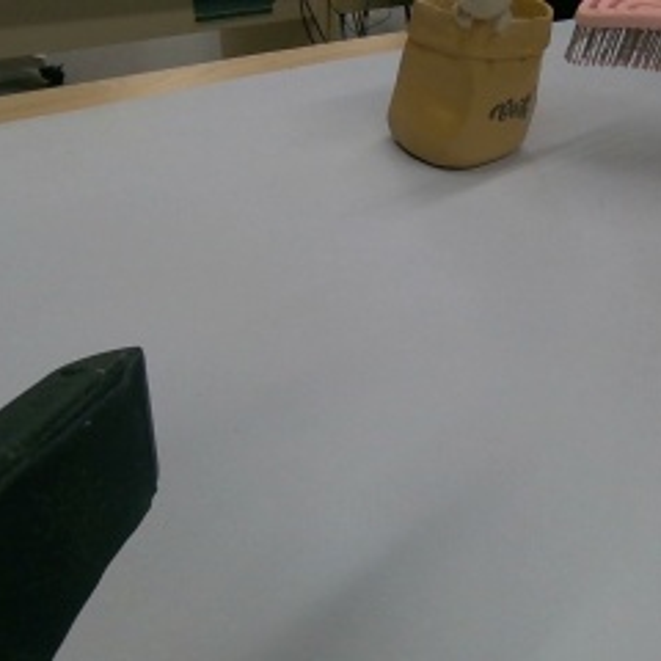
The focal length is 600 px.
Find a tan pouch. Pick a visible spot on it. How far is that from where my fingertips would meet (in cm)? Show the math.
Where the fingertips would meet: pixel (435, 365), depth ≈ 11.2 cm
Tan pouch: pixel (469, 81), depth ≈ 29.9 cm
Forward = object depth - fingertip depth = 29.9 - 11.2 = 18.7 cm
Right of the fingertips ≈ 3.5 cm
Down from the fingertips ≈ -13.2 cm
Total distance = √(forward² + right² + down²) = √(18.7² + 3.5² + (-13.2)²) = 23.2 cm
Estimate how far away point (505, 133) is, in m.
0.33
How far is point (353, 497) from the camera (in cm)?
17.0
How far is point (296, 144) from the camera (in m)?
0.34
